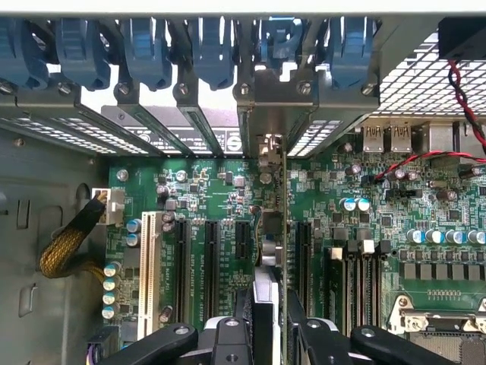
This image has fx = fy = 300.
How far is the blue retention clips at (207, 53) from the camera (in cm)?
8.7
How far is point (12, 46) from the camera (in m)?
0.087
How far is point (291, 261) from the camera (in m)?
0.204
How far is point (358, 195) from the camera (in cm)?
20.5
